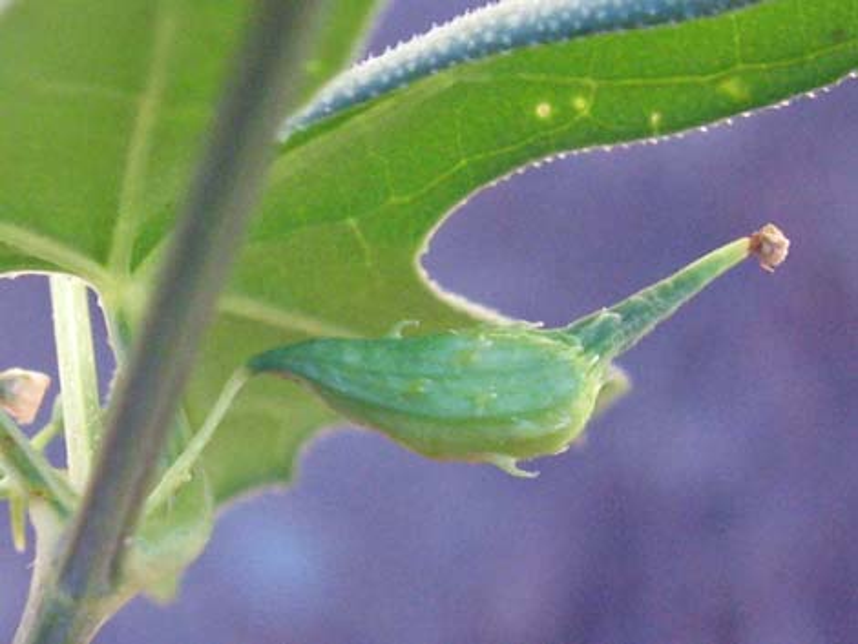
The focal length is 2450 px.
- Can you tell how far the green seed pod is from the camera, in inches? Just the number.
= 2.1
- What is the distance between the camera and point (807, 13), in inches? Just the number.
= 2.3
- For the log: distance between the green seed pod seen at (497, 373) and point (760, 99), in inches? Just the number.
= 0.4
- Range to point (760, 99), in inches? Just the number.
= 2.3
- What's the camera's distance to point (565, 31), in inches? Just the number.
= 2.2
- How far is point (807, 13) located from point (448, 309), in inches? Just the number.
= 0.5
- How far back from the lens is point (448, 309), in inches? Just the number.
= 2.5
